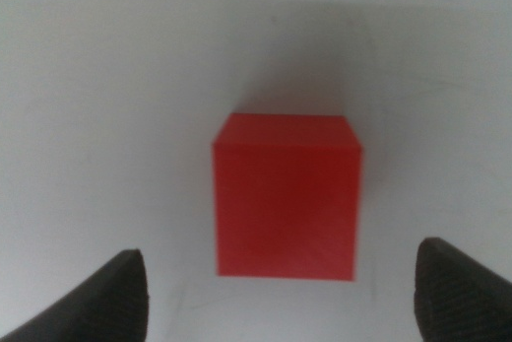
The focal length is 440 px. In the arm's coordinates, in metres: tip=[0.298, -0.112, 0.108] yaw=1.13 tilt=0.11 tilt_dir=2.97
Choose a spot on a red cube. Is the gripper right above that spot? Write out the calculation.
Red cube: pixel (288, 196)
Going straight down, the gripper lands at: (288, 232)
Error right in the picture: about 0.001 m
Error up in the picture: about 0.013 m
Picture right, in the arm's axes = (cos(yaw), sin(yaw)) = (cos(1.13), sin(1.13)) = (0.427, 0.904)
Picture up, in the arm's axes = (-sin(yaw), cos(yaw)) = (-0.904, 0.427)
Move = error right * picture right + error up * picture up = 0.001 * (0.427, 0.904) + 0.013 * (-0.904, 0.427) = (-0.011, 0.006) m
Goal = tip + move = (0.298, -0.112) + (-0.011, 0.006) = (0.287, -0.106) m
Distance to move = sqrt((-0.011)^2 + 0.006^2) = 0.013 m
Lined up (within 0.02 m)? 0.013 < 0.02, so yes
